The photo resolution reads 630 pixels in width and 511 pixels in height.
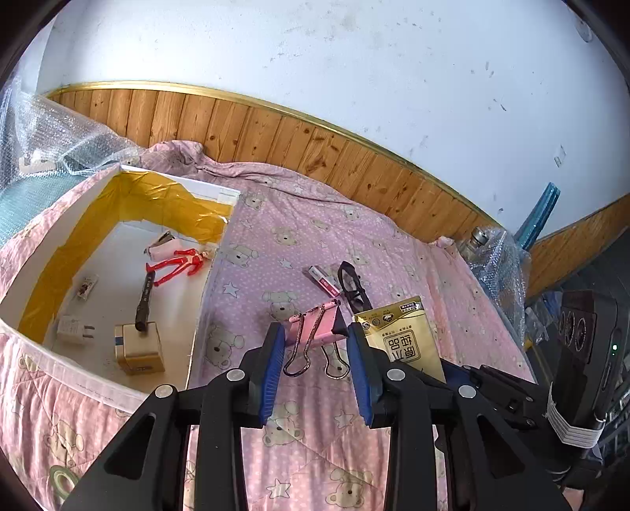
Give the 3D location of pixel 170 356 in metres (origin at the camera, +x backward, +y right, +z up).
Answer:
(-0.242, -0.177, -0.111)

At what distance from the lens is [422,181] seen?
2.229ft

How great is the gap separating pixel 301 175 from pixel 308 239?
221mm

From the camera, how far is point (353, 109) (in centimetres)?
53.3

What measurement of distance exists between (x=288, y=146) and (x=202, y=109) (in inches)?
10.25

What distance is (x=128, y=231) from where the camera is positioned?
1.083ft

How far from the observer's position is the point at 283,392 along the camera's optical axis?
272mm

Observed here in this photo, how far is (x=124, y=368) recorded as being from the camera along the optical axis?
182mm

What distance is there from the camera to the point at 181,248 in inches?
13.75

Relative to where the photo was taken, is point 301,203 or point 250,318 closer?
point 250,318

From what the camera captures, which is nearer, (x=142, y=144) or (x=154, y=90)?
(x=154, y=90)

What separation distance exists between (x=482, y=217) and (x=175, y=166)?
3.483 ft

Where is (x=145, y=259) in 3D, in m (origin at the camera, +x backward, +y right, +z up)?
(-0.317, -0.271, 0.011)

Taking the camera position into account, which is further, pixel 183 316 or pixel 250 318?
pixel 250 318

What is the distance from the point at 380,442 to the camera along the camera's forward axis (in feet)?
0.839

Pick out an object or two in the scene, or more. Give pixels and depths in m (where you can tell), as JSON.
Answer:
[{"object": "white cardboard box", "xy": [215, 252]}, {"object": "gold box", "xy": [140, 348], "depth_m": 0.192}, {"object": "white plug", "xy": [75, 328]}, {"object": "black pen", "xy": [144, 303], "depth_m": 0.226}, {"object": "stapler", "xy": [162, 244], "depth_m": 0.335}, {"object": "pink binder clip", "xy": [315, 328], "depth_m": 0.117}]

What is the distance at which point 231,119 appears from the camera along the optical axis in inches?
20.36

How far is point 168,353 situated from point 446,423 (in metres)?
0.295
